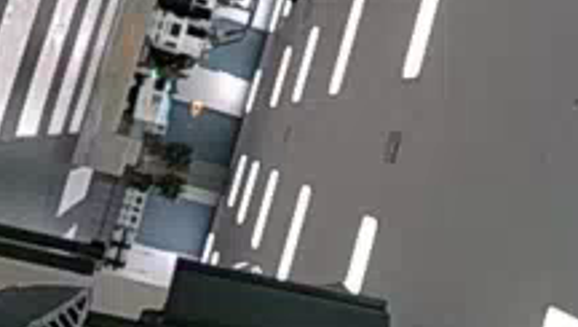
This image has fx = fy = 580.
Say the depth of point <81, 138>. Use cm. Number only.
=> 629.5
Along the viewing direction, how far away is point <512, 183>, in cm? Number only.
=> 279.8
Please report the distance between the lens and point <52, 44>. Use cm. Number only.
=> 405.3
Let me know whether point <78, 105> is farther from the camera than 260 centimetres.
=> yes
